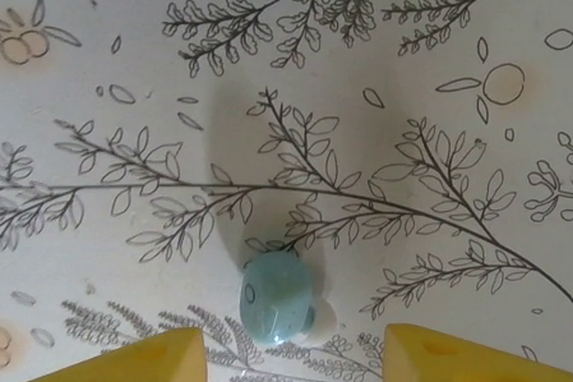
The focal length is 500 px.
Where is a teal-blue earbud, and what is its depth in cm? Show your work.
Pixel: (277, 297)
Opposite edges: (277, 251), (277, 344)
Size in the image = 344 - 251 = 93 px
True size ≈ 2.1 cm
Depth = focal length · true size / size in the image = 500 · 2.1 / 93 = 11.3 cm
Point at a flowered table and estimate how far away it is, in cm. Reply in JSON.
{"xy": [69, 173], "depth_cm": 10.3}
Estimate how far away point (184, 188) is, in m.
0.107
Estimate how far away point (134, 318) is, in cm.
11.9
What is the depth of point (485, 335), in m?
0.132
